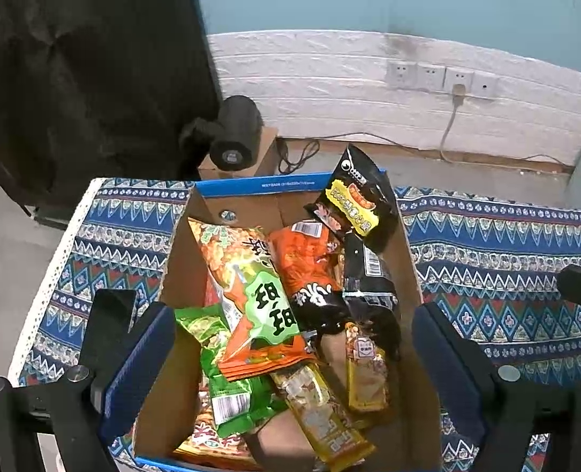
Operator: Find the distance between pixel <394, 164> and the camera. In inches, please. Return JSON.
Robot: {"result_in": 39.7}
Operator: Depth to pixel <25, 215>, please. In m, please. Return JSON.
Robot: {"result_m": 1.084}
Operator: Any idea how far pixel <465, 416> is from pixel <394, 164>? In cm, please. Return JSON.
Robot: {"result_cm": 102.1}
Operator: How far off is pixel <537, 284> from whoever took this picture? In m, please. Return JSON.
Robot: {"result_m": 0.359}
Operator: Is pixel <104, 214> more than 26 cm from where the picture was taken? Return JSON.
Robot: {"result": true}
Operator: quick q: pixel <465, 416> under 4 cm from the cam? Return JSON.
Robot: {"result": false}
